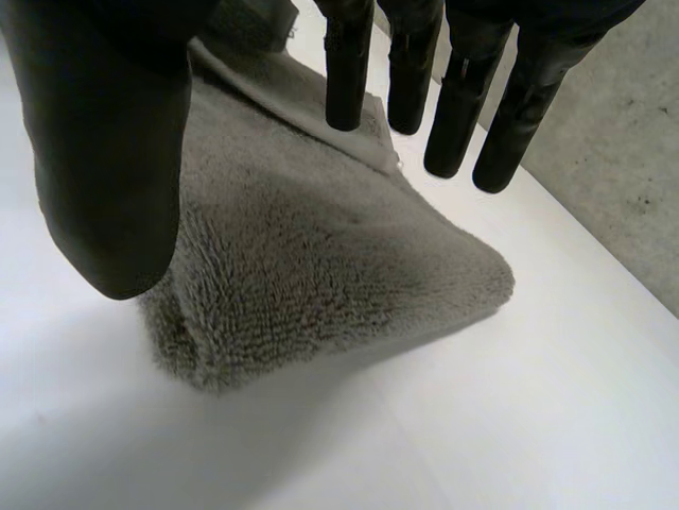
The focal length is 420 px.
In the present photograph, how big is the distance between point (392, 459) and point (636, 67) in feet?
2.02

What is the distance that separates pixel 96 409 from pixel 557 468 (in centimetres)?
22.8

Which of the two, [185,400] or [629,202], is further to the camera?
[629,202]

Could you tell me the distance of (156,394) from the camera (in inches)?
5.52

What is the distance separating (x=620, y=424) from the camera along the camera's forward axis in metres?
0.29

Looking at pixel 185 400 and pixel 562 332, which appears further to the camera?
pixel 562 332

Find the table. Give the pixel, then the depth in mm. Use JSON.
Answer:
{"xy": [477, 426], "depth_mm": 213}

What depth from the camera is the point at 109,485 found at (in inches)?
4.67

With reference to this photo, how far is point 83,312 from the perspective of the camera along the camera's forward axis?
144mm

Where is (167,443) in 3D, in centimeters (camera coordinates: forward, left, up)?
(13.3, 5.4, -6.1)

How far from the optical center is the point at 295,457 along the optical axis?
0.15 m

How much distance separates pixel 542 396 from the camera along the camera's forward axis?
0.851ft

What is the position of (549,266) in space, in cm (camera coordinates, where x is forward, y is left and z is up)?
(42.0, -21.5, -1.5)

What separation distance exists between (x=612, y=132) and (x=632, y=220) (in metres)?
0.12

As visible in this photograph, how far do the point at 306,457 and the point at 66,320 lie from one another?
0.10 meters

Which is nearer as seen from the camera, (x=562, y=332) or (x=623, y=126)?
(x=562, y=332)

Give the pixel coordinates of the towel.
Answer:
[319,267]

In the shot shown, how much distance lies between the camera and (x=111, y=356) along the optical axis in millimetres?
140

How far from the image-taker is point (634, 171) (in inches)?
21.97
